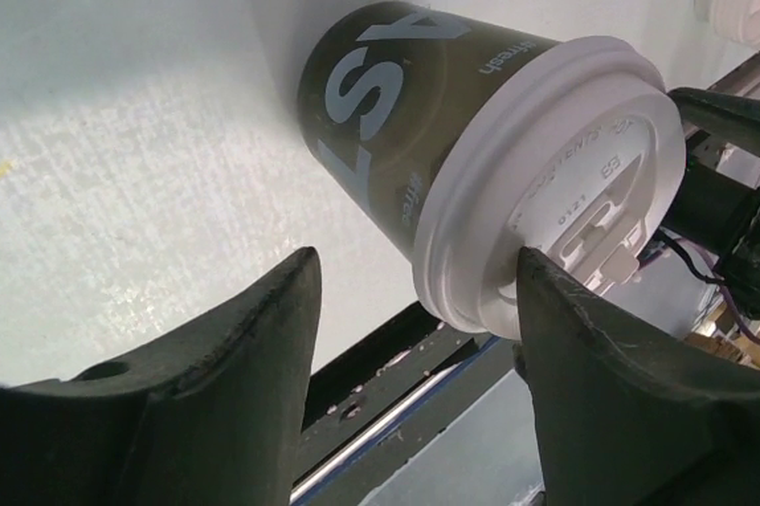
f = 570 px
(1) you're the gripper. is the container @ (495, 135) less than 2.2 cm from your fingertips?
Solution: no
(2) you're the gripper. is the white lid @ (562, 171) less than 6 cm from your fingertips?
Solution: yes
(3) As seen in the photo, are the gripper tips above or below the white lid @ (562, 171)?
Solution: below
